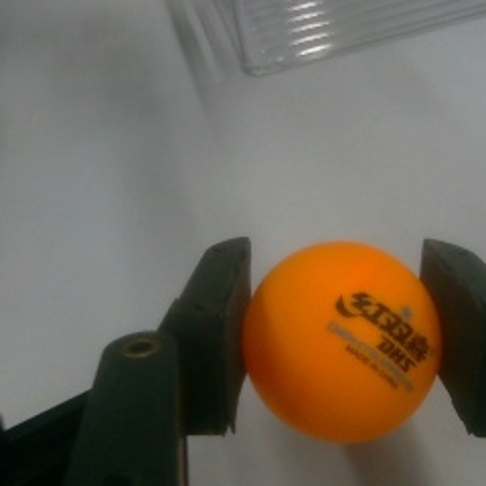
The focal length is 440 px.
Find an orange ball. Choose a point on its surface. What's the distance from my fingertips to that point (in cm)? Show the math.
Where the fingertips would meet: at (329, 276), depth ≈ 11.2 cm
Orange ball: at (341, 339), depth ≈ 6.3 cm
Forward = object depth − fingertip depth = 6.3 − 11.2 = -4.9 cm
Right of the fingertips ≈ -0.2 cm
Down from the fingertips ≈ 0.5 cm
Total distance = √(forward² + right² + down²) = √((-4.9)² + (-0.2)² + 0.5²) = 4.9 cm
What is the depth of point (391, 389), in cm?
6.4
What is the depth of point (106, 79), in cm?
22.2
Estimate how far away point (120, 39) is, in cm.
24.1
